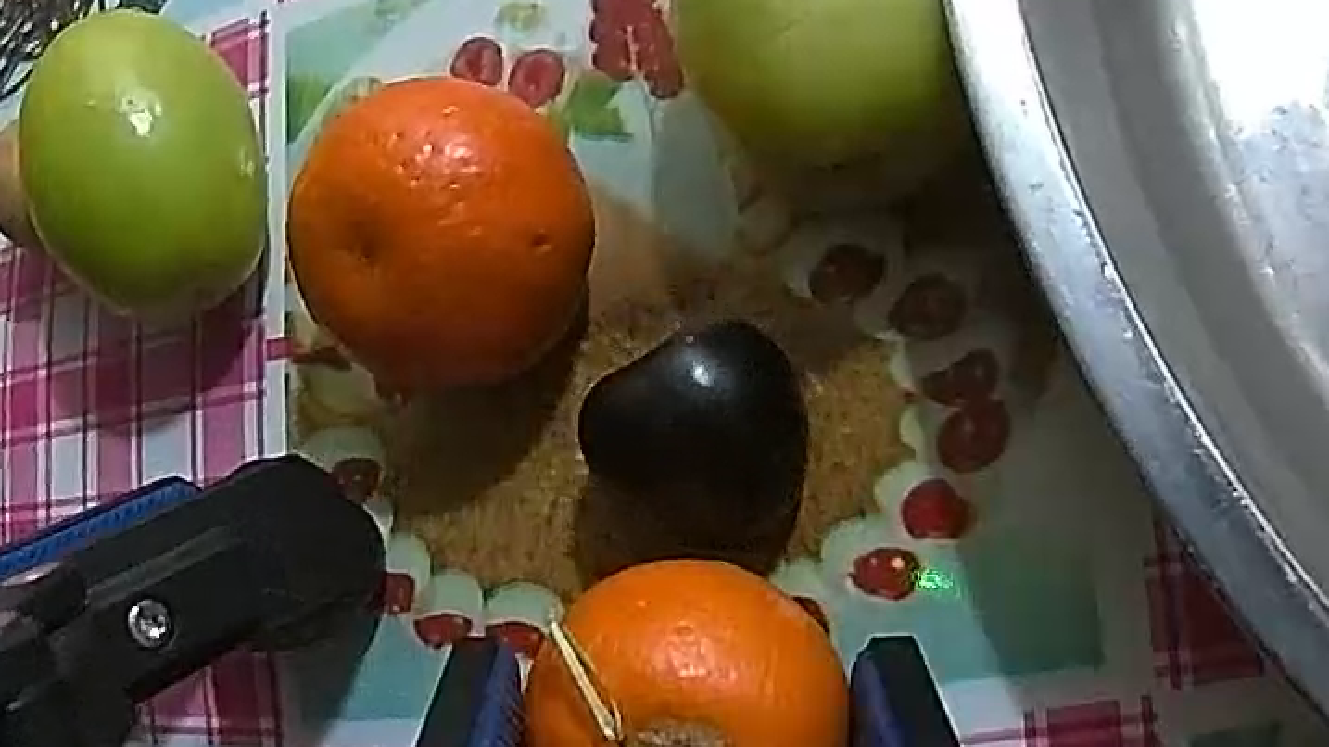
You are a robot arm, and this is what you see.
Question: If you flipped this picture across its horizontal axis, on which side of the small orange at 684,720 would the larger orange at 440,232 be: right or left?
Answer: left

Question: If the image were displayed upside down on a monitor, which of the green fruit at 820,6 or the larger orange at 440,232 would a viewer see further up the screen?
Answer: the larger orange

Question: If the larger orange at 440,232 and the small orange at 684,720 swapped places, on which side of the larger orange at 440,232 would the small orange at 684,720 then be in the image, right or left?
Answer: left

Question: Which of the green fruit at 820,6 or the larger orange at 440,232 leaves more empty space between itself and the bottom of the image?
Answer: the green fruit

